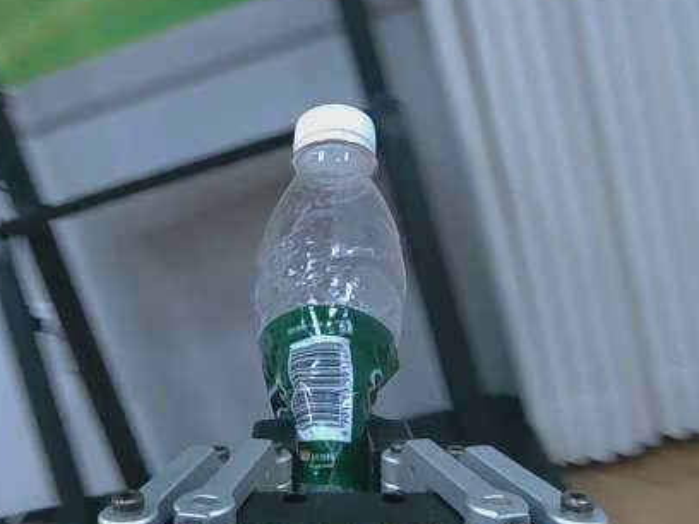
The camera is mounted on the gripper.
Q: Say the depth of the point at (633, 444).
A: About 37.8 in from the camera.
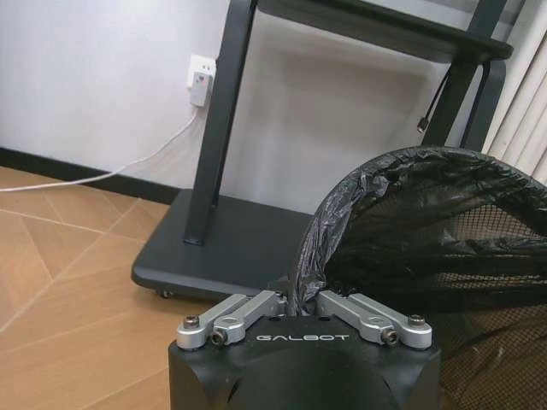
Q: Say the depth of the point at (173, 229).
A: About 28.5 in from the camera.
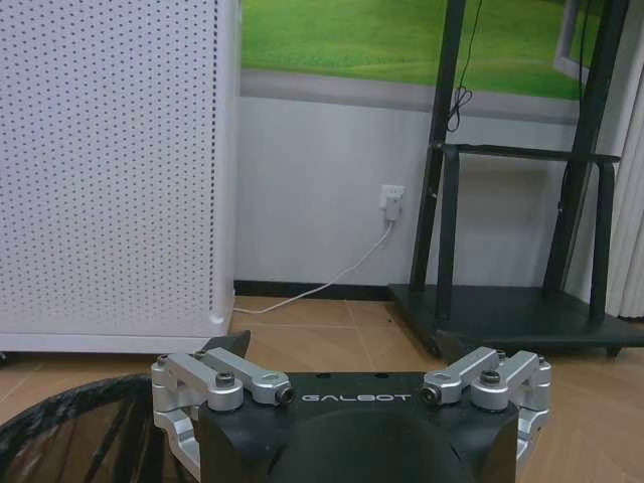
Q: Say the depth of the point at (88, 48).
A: About 29.2 in from the camera.
